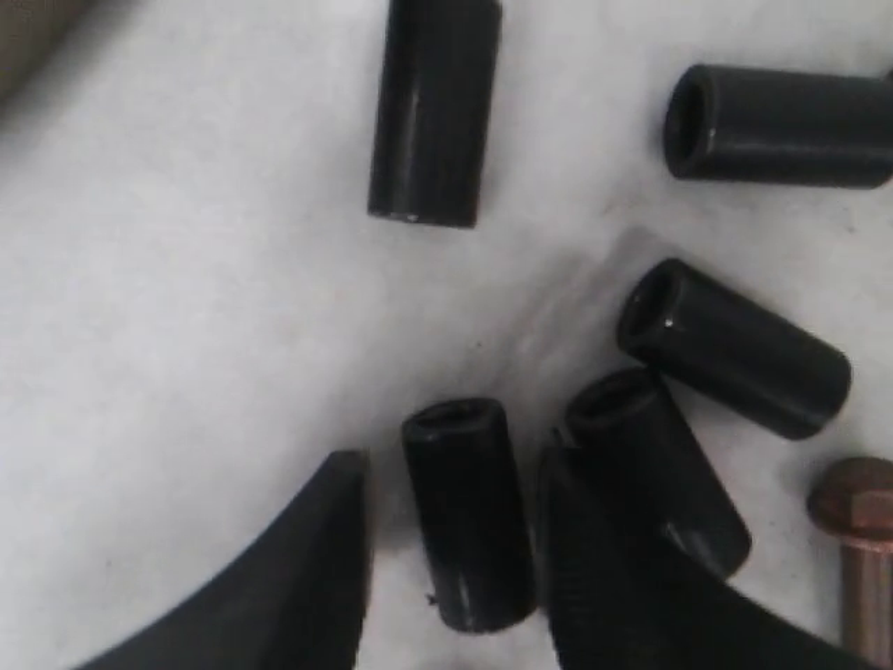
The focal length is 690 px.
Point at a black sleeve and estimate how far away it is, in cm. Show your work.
Location: (468, 510)
Edge pixels: (449, 401), (491, 632)
Apparent size = sqrt((491 - 449)**2 + (632 - 401)**2) = 235 px
True size ~ 3.8 cm
Depth = focal length * true size / apparent size = 690 * 3.8 / 235 = 11.2 cm
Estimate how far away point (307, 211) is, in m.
0.12
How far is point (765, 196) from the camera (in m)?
0.13
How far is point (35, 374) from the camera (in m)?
0.12
